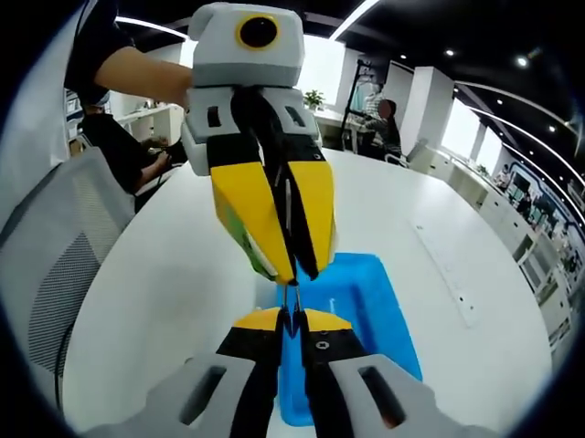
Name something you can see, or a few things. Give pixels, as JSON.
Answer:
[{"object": "tweezers", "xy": [290, 306]}]

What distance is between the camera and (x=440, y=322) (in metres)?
0.193

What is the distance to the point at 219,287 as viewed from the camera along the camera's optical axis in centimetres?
20.7

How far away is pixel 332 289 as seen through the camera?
227 mm

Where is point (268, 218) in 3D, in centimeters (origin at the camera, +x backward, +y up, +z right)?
(-6.5, 0.2, -0.9)

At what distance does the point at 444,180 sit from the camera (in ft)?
7.357

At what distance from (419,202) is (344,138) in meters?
1.923

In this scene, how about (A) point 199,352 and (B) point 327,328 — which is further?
(A) point 199,352

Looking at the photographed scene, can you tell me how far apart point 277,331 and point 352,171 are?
57.6cm

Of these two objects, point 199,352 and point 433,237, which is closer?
point 199,352

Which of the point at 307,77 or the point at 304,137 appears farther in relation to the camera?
the point at 307,77

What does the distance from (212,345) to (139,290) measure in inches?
4.64

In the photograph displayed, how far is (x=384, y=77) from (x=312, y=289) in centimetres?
184.6

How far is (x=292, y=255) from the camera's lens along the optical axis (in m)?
0.067

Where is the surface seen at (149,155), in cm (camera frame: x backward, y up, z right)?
(-70.5, 32.8, -69.9)

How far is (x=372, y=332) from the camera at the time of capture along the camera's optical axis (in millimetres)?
180

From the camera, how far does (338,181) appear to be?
19.44 inches

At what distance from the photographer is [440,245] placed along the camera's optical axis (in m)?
0.341
